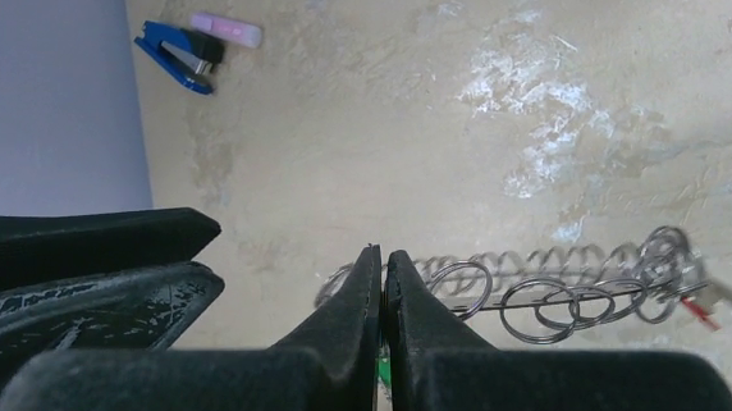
### How far must I push the gripper forward so the fingertips line up with the red key at [700, 311]?
Roughly 0.073 meters.

### Tell me whether the red key at [700, 311] is left or right of the end effector.
Right.

